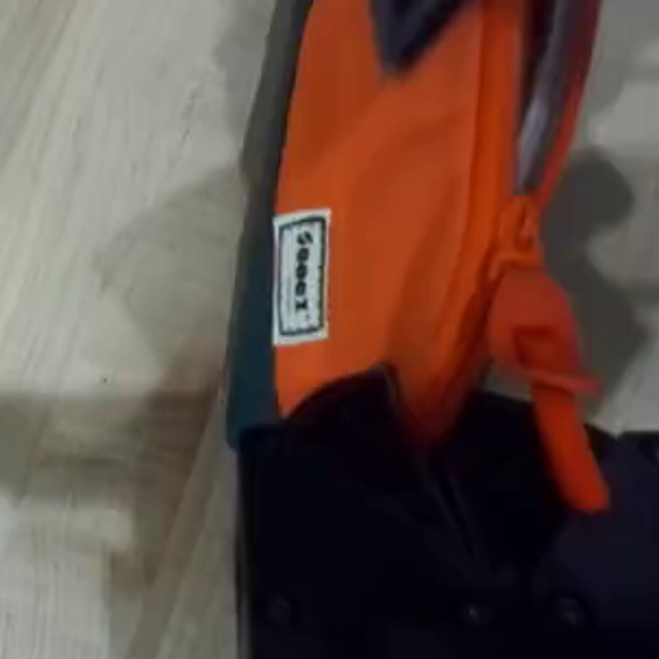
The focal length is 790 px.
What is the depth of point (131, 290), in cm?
26.2
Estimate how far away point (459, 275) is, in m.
0.173
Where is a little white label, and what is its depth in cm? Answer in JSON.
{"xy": [303, 279], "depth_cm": 20.2}
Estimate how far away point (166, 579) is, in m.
0.248
